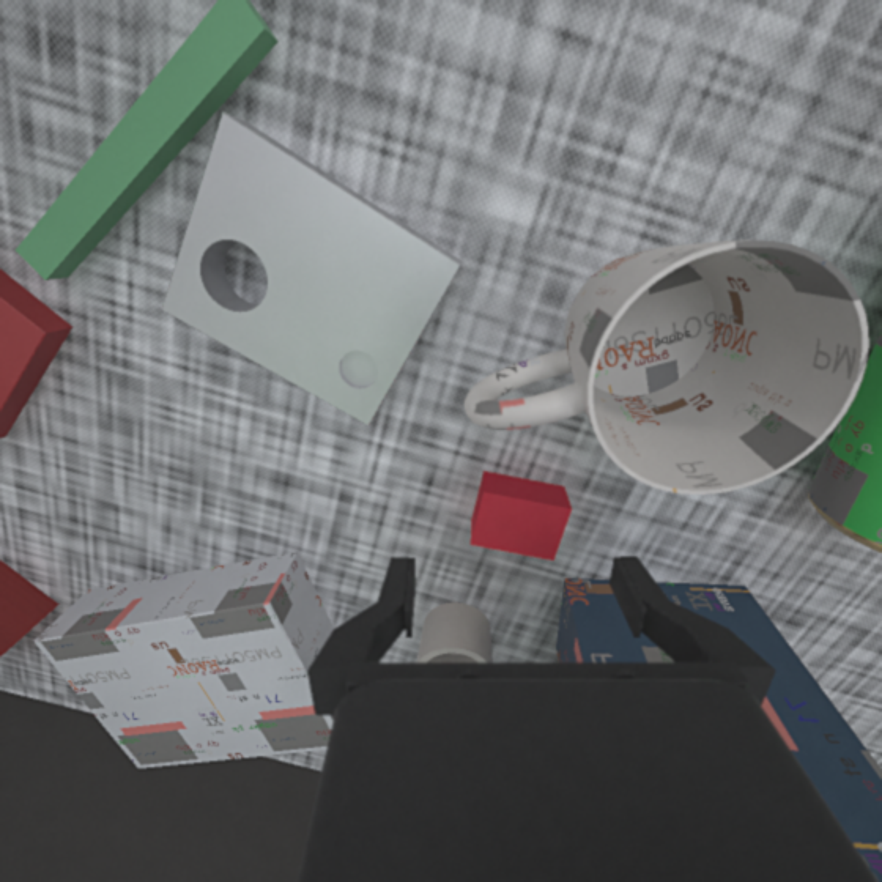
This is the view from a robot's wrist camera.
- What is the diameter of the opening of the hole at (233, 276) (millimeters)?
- 28 mm
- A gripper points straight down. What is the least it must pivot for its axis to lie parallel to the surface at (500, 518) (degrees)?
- 90°
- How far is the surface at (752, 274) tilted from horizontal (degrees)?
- 85°
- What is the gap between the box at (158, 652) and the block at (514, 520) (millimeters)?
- 101 mm
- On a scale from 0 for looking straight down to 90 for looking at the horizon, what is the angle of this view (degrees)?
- 25°
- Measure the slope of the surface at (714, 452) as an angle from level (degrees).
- 87°
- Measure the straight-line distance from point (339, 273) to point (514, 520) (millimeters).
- 134 mm
